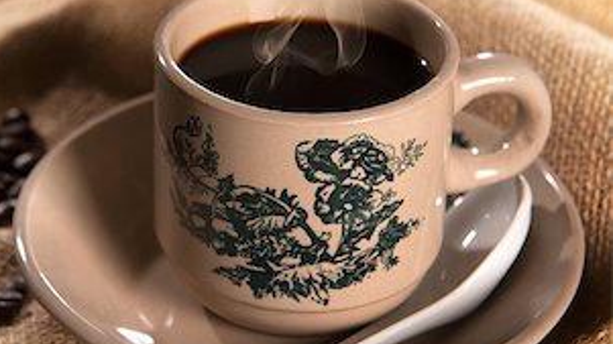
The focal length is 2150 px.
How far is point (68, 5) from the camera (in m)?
0.725
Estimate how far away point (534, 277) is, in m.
0.559
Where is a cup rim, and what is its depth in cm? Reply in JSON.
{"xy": [302, 119], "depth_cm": 52.1}
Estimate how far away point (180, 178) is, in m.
0.550
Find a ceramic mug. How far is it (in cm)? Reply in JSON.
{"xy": [318, 169], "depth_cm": 52.7}
